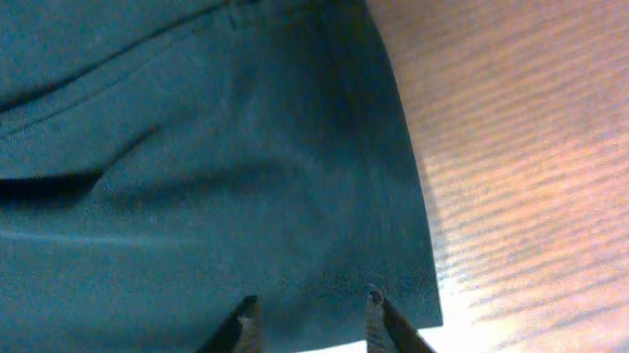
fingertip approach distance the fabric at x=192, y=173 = 7 cm
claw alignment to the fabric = 5 cm left, 1 cm up
